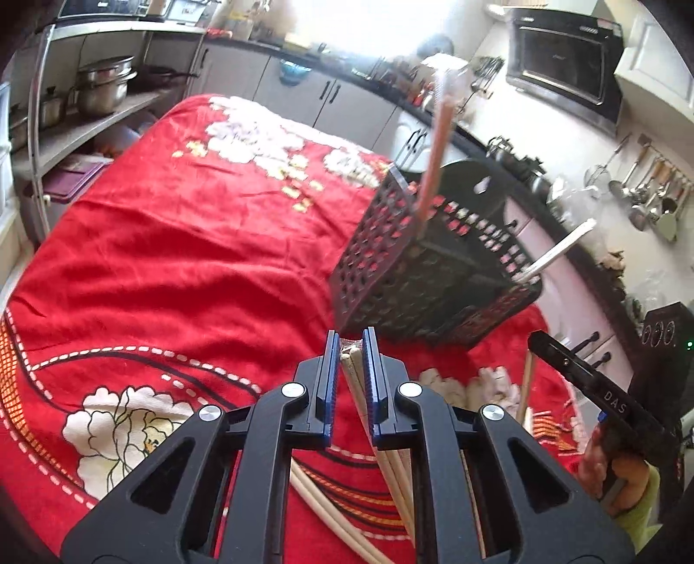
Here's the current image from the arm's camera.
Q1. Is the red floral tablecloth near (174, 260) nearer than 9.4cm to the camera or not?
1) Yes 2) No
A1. 2)

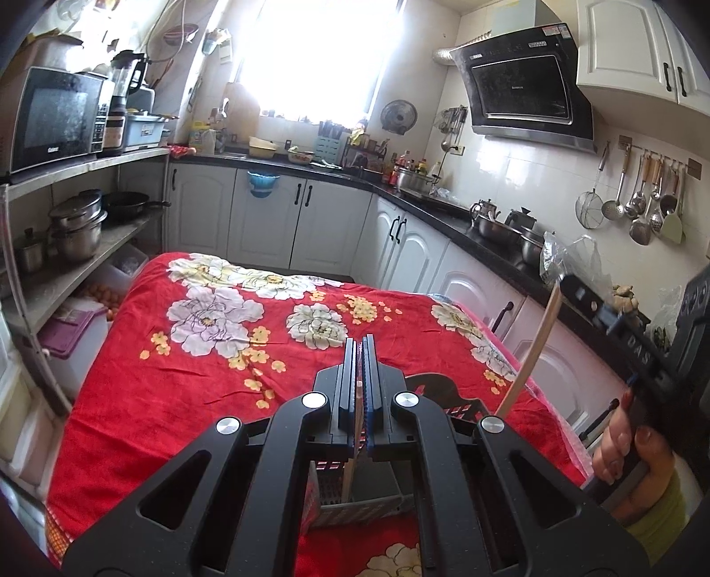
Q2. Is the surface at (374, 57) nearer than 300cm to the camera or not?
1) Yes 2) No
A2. 1)

